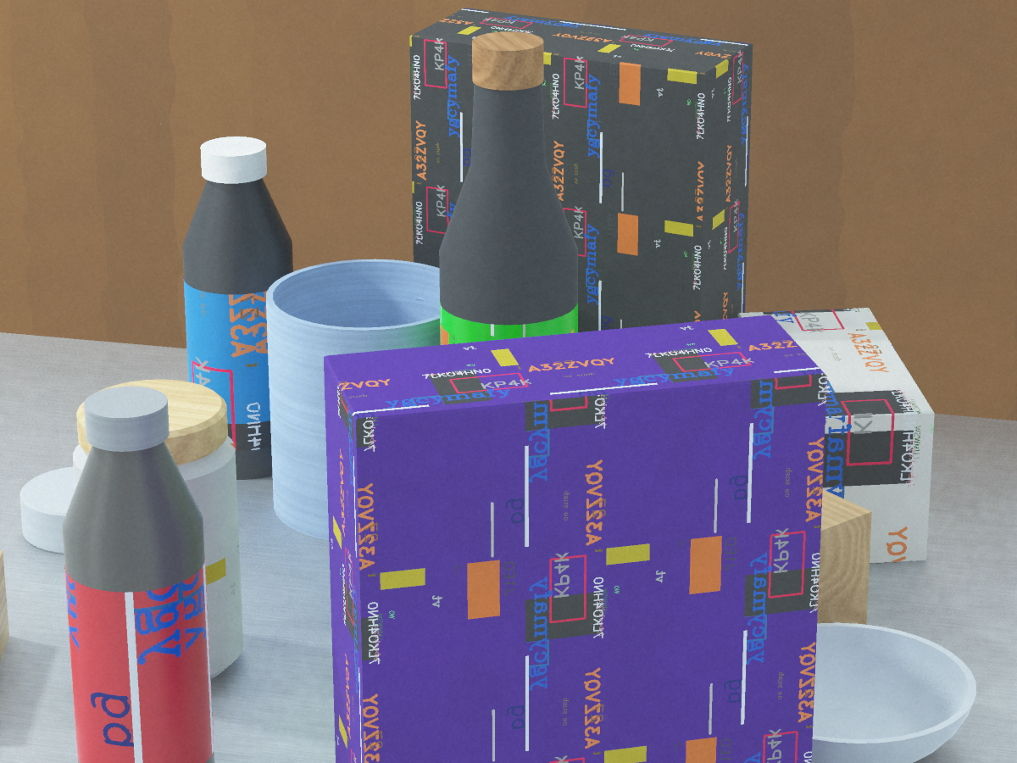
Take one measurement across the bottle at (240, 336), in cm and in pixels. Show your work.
Physical size ≈ 16.2 cm
Opposite edges: (232, 136), (247, 479)
Size in the image = √((247 - 232)² + (479 - 136)²) = 343 px
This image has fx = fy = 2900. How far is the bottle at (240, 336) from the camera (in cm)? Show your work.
Distance from the camera = focal length × physical size / size in the image = 2900 × 16.2 / 343 = 137.0 cm
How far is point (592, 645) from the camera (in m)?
0.989
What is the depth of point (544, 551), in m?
0.971
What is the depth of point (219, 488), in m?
1.150
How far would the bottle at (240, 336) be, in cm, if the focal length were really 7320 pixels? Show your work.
Distance from the camera = focal length × physical size / size in the image = 7320 × 16.2 / 343 = 345.7 cm
